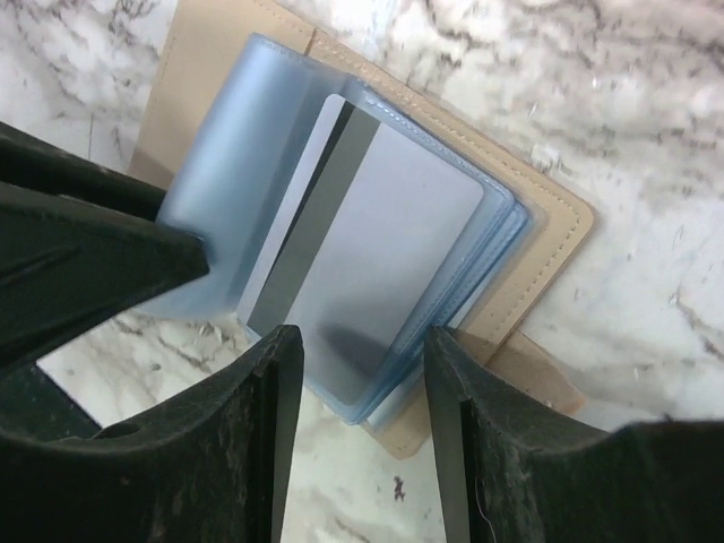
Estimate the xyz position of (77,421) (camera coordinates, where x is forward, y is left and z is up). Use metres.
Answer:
(0.275, 0.157, -0.083)

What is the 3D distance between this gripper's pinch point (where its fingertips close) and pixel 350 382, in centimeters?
2.1

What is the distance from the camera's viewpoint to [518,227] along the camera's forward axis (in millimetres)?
131

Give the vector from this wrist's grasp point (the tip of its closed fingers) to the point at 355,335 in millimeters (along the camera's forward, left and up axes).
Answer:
(7, 2, -1)

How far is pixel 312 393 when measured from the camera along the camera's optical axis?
0.185m

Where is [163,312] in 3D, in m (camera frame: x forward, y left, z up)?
(0.168, 0.067, -0.014)

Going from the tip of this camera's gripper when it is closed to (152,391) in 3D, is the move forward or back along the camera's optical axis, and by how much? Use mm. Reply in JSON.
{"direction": "forward", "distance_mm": 85}

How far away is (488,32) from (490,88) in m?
0.015

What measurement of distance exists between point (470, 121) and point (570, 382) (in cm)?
7.9

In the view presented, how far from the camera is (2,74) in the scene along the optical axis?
24.7 cm

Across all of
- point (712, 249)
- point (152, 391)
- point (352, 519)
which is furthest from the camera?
point (152, 391)

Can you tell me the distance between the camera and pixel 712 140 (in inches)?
4.35

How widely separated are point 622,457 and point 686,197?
0.339 feet

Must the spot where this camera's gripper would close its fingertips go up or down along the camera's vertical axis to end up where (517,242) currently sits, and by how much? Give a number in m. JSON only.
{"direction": "up", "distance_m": 0.028}

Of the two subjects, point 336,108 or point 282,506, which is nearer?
point 282,506

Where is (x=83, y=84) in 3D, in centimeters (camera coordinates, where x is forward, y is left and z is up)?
(21.8, 12.2, 8.2)

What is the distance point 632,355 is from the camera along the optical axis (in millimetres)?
127

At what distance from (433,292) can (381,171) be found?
0.125 ft

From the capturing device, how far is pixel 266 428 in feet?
0.351

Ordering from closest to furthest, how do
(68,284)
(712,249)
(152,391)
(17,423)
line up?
(712,249), (68,284), (152,391), (17,423)

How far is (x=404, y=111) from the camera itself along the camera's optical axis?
0.146 metres

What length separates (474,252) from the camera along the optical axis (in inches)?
5.31

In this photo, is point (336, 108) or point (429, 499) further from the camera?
point (429, 499)

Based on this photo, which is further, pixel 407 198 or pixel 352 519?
pixel 352 519

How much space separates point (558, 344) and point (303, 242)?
8.3cm

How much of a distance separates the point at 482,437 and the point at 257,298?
0.379ft

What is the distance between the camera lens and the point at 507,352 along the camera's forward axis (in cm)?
14.4
